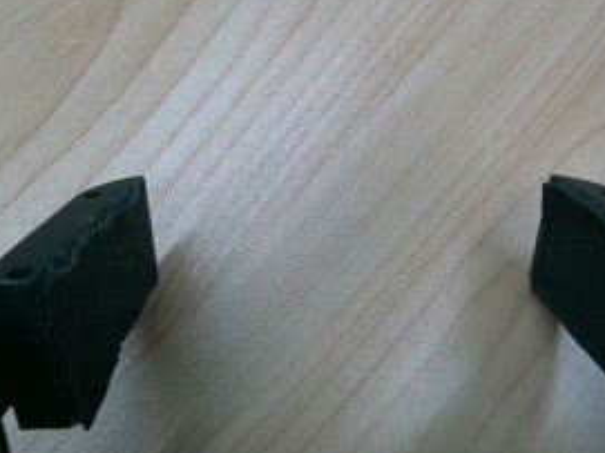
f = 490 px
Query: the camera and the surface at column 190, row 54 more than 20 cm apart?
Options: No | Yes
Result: No
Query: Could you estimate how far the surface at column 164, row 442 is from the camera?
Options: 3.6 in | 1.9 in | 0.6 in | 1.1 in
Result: 3.6 in
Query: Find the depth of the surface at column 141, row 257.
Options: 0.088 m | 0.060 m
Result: 0.088 m
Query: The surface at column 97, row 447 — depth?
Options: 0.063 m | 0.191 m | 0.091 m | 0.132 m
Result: 0.091 m
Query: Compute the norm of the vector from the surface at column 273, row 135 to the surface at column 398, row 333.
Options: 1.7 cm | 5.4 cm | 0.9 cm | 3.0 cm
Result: 5.4 cm
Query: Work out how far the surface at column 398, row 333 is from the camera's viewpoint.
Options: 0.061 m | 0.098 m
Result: 0.098 m
